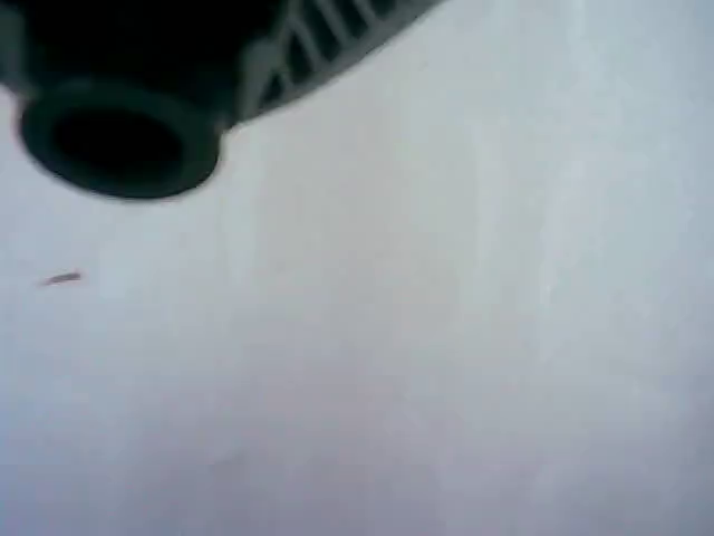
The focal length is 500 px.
1. I'd like the distance from the camera to the spot at pixel <629, 505>.
around 232 millimetres
2. How far is the spot at pixel <601, 472> from where the picture was taken?
around 231 millimetres
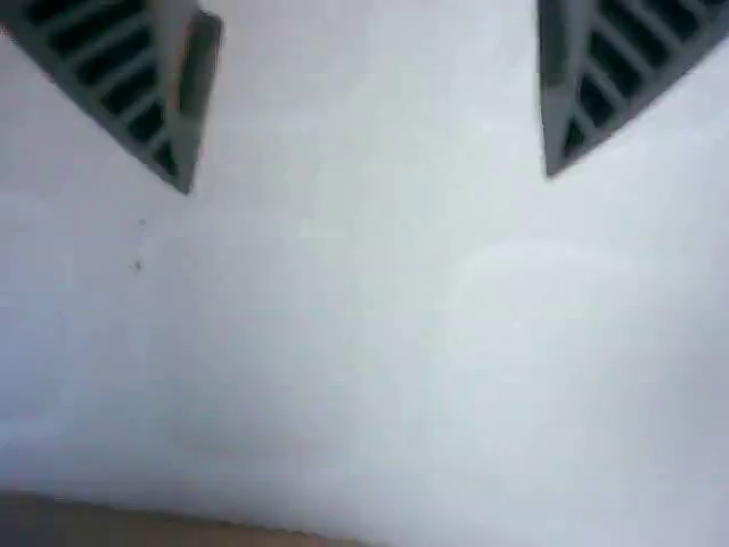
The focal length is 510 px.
3. I'd like the distance from the camera to the spot at pixel <195, 424>.
around 182 millimetres
4. How far is the spot at pixel <309, 456> from where the picture was taken?
around 188 millimetres
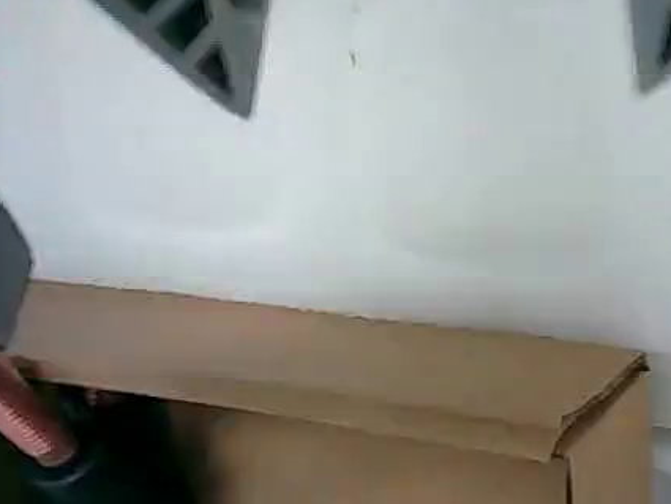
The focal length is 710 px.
5. I'd like the distance from the camera to the spot at pixel <171, 266>.
around 226 millimetres
6. How far is the spot at pixel <111, 252> from where the picture was taken?
around 228 millimetres
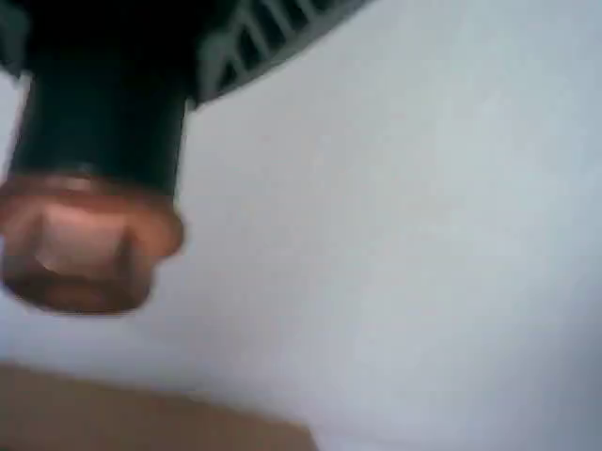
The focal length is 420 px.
7. I'd like the distance from the camera to the spot at pixel <56, 92>.
around 69 millimetres
8. How far is the spot at pixel <61, 117> from where the picture was taken?
around 67 millimetres
